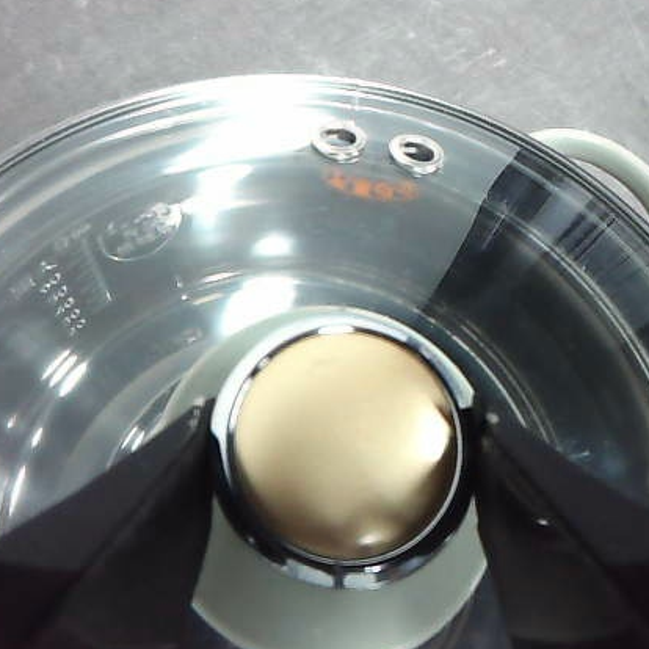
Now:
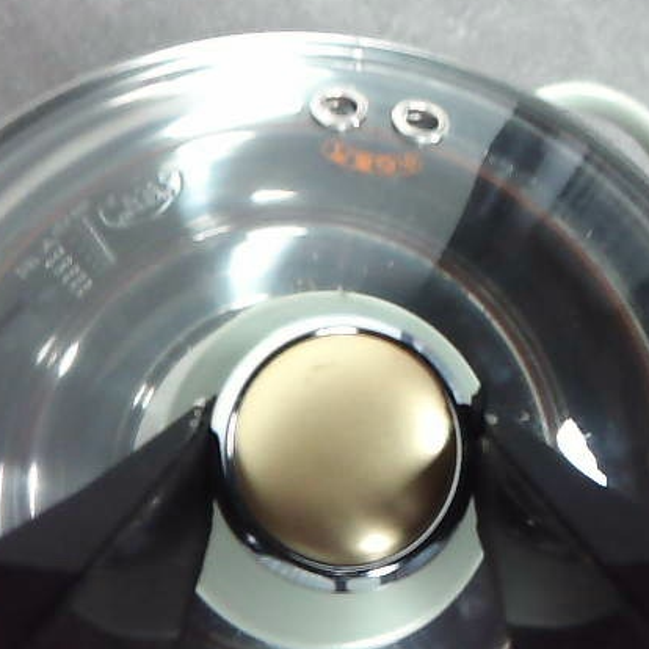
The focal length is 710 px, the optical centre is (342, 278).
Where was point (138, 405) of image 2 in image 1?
[128, 446]
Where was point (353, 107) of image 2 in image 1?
[352, 139]
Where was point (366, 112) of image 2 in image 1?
[364, 143]
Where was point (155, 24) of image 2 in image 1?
hidden
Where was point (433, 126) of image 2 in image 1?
[429, 158]
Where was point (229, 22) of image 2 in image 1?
hidden
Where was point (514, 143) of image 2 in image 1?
[508, 179]
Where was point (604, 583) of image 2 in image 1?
on the gripper
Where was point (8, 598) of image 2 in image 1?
on the gripper
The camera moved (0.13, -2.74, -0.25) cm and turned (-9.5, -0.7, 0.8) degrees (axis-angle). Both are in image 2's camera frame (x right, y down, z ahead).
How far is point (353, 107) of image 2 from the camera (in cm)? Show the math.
Match in image 1: (352, 139)
Lens distortion: small
Corrected for the turn = (352, 139) rotated by (9.5, 0.7, -0.8) degrees = (359, 11)
Parallax in y = 11 - 107 = -96 px
Pixels from centre = 11 - 278 = -267 px
Depth = (focal length × move down - pixels from centre × move ahead) / parallax = (710 × (-2.74) - (-267) × (-0.25)) / (-96) = (-1945.4 - 66.75) / (-96) = -2012.15 / (-96) = 21.0 cm
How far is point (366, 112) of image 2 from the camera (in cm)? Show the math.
Match in image 1: (364, 143)
Lens distortion: small
Corrected for the turn = (364, 143) rotated by (9.5, 0.7, -0.8) degrees = (371, 15)
Parallax in y = 15 - 112 = -97 px
Pixels from centre = 15 - 278 = -263 px
Depth = (focal length × move down - pixels from centre × move ahead) / parallax = (710 × (-2.74) - (-263) × (-0.25)) / (-97) = (-1945.4 - 65.75) / (-97) = -2011.15 / (-97) = 20.7 cm
